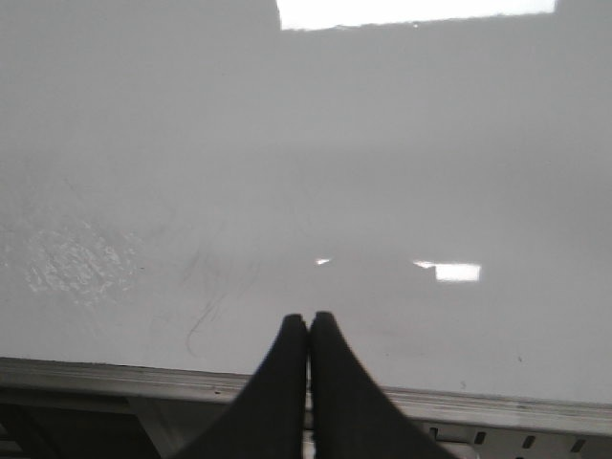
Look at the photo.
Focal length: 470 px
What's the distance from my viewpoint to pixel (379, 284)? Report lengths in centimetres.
Approx. 30 centimeters
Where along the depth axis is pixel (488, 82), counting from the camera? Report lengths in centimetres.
Approx. 29 centimeters
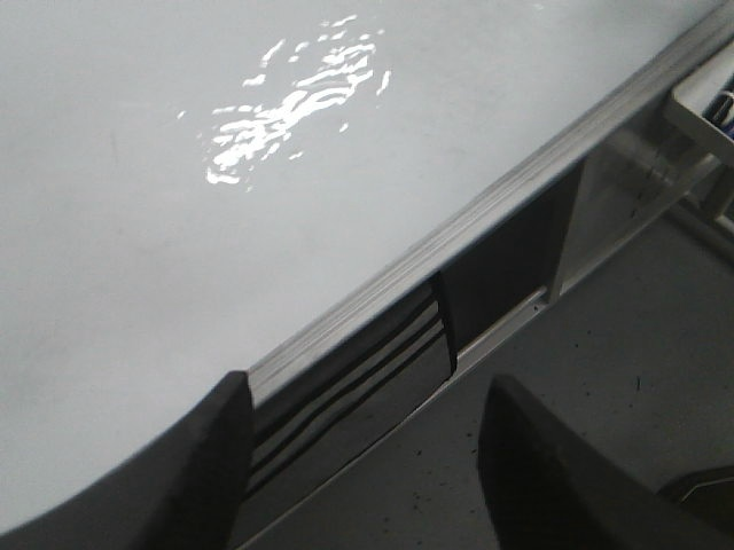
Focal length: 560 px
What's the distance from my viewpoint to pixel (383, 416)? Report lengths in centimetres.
Approx. 59 centimeters
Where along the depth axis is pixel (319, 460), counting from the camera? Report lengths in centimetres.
Approx. 55 centimeters
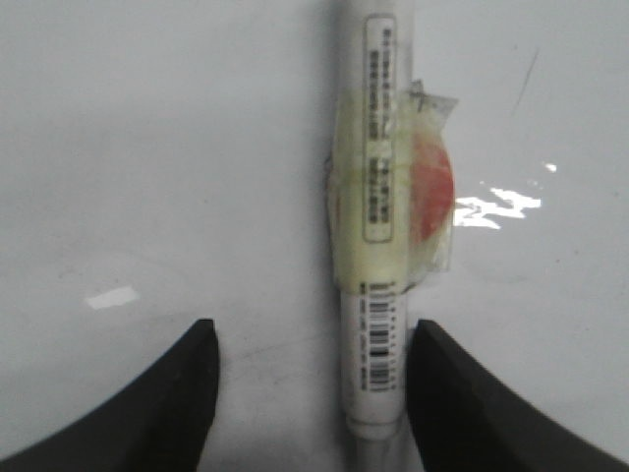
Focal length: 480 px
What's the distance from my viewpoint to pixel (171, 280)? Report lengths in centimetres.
Approx. 13 centimeters
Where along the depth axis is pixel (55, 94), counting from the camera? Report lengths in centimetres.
Approx. 13 centimeters
